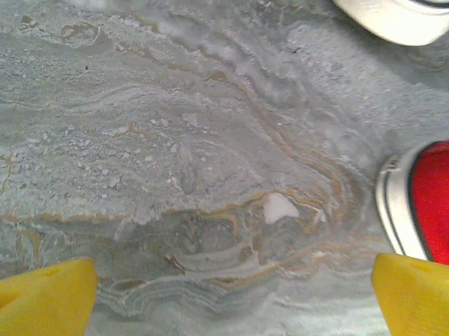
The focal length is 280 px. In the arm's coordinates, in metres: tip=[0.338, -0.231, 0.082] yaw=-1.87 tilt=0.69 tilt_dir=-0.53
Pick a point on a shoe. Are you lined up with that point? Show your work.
Shoe: pixel (407, 22)
Spot straight below the gripper: (209, 255)
Gap right in the picture ≈ 0.117 m
Gap up in the picture ≈ 0.140 m
Picture right, in the arm's axes = (cos(yaw), sin(yaw)) = (cos(-1.87), sin(-1.87)) = (-0.295, -0.956)
Picture up, in the arm's axes = (-sin(yaw), cos(yaw)) = (0.956, -0.295)
Move = gap right × picture right + gap up × picture up = 0.117 × (-0.295, -0.956) + 0.140 × (0.956, -0.295) = (0.099, -0.153) m
Goal = tip + move = (0.338, -0.231) + (0.099, -0.153) = (0.437, -0.384) m
Distance to move = √(0.099² + (-0.153)²) = 0.182 m
Lined up (within 0.02 m)? 0.182 ≥ 0.02, so no
